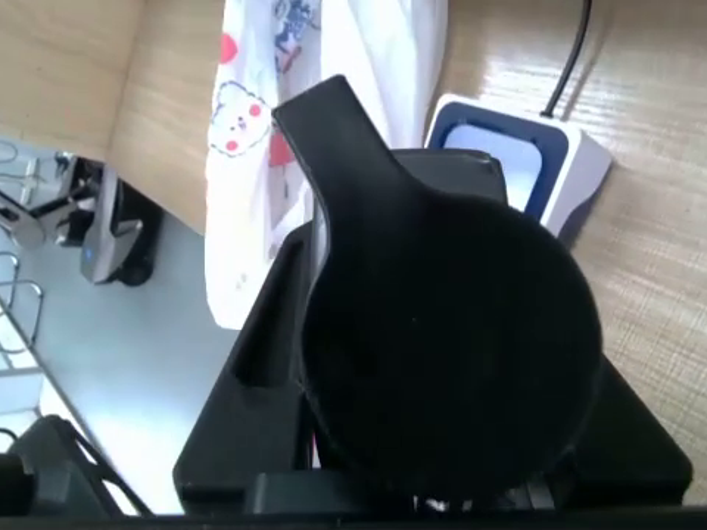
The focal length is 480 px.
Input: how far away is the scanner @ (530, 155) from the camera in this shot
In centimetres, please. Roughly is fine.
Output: 26 cm
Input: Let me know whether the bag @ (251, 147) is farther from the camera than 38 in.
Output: nope
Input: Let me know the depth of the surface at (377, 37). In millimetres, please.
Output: 319 mm
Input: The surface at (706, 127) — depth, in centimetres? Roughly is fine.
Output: 26 cm
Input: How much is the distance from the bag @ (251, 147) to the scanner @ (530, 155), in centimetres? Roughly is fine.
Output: 26 cm
